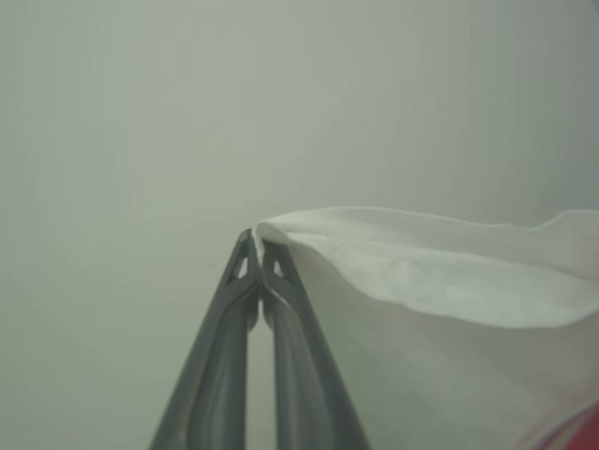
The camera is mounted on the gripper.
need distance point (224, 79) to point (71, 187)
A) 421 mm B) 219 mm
B) 219 mm

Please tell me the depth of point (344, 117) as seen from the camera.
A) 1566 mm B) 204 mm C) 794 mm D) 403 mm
D) 403 mm

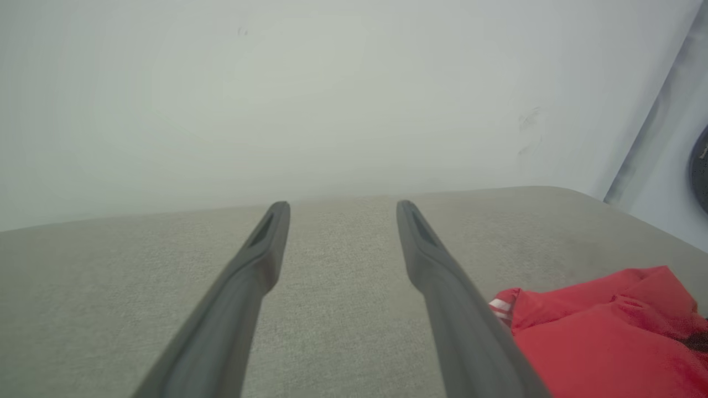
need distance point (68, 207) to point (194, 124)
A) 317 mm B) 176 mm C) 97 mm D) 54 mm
A) 317 mm

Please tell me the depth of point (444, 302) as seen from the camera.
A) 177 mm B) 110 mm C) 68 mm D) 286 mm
C) 68 mm

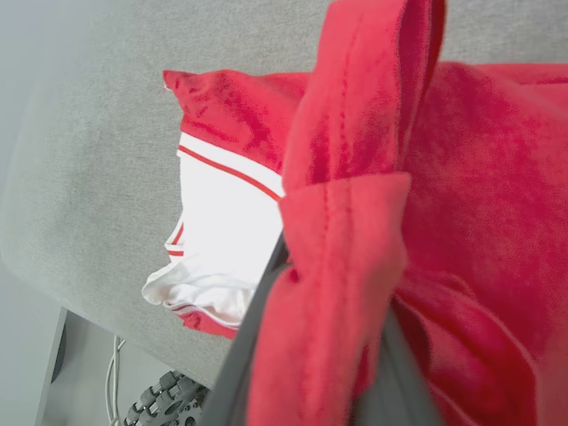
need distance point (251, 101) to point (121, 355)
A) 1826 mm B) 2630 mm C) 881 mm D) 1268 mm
C) 881 mm

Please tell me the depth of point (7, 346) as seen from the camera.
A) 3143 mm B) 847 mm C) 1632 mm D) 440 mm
B) 847 mm

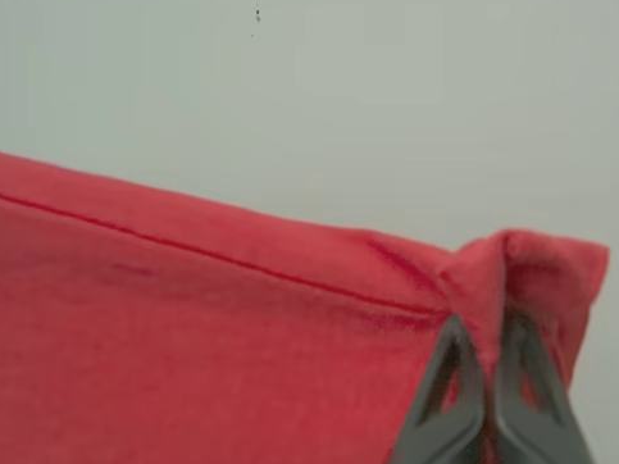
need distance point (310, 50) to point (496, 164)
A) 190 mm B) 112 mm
A) 190 mm

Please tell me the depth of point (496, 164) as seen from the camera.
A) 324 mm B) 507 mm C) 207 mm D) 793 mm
B) 507 mm

